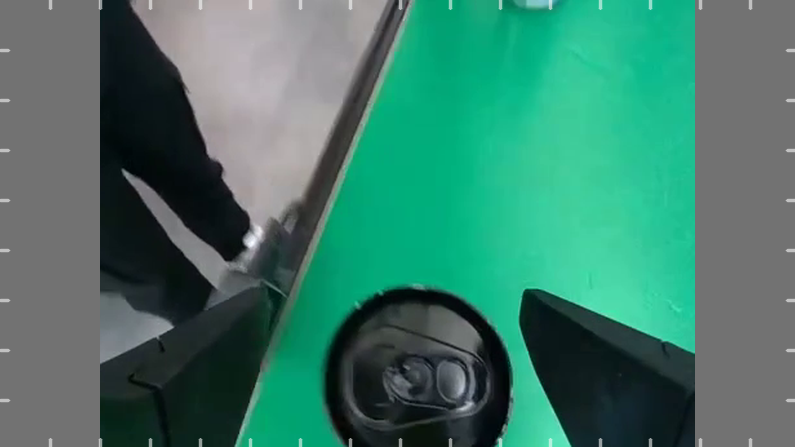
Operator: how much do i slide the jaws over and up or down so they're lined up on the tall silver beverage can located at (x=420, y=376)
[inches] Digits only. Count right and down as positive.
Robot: 0.3, 0.9
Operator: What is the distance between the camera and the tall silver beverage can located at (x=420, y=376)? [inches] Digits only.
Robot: 4.6
